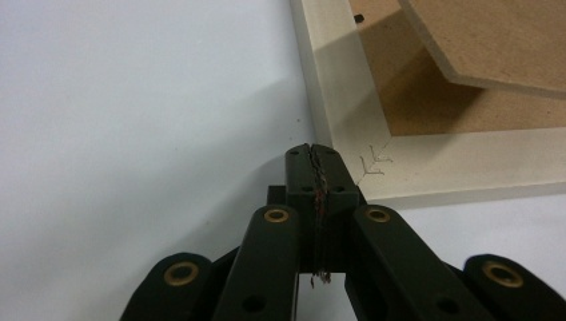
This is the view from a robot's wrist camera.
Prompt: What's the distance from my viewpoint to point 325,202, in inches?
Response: Roughly 3.1 in

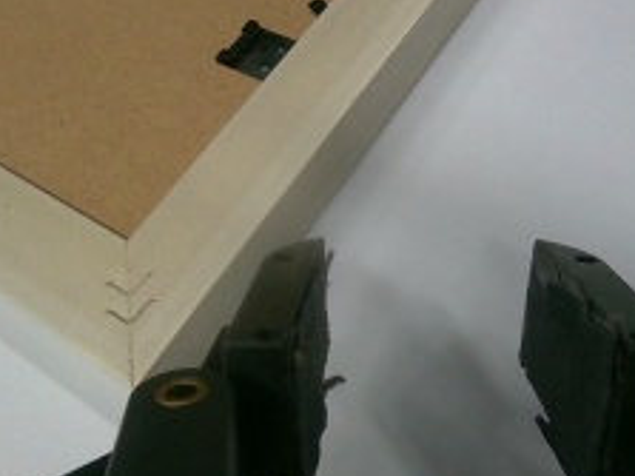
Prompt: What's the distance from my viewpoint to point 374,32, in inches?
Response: Roughly 5.8 in

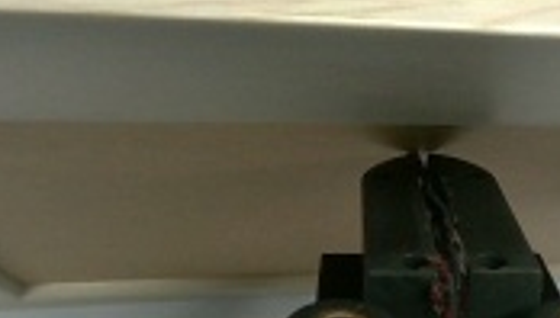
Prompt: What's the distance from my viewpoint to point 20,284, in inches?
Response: Roughly 8.9 in

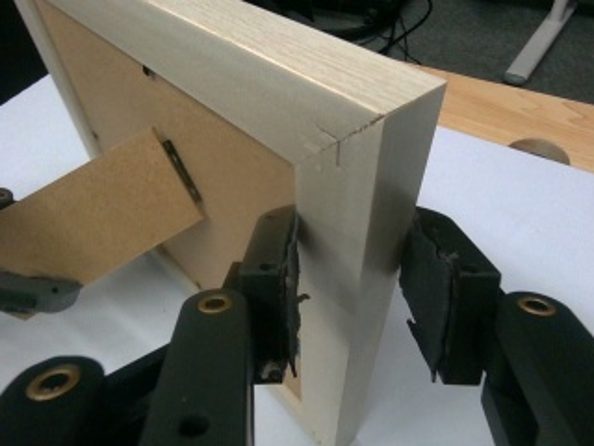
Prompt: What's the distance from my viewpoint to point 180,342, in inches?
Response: Roughly 2.4 in

